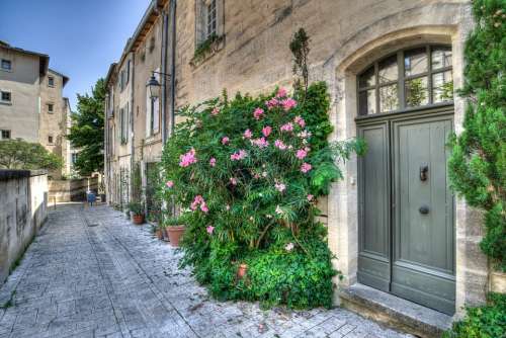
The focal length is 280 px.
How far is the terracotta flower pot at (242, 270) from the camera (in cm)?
351.4
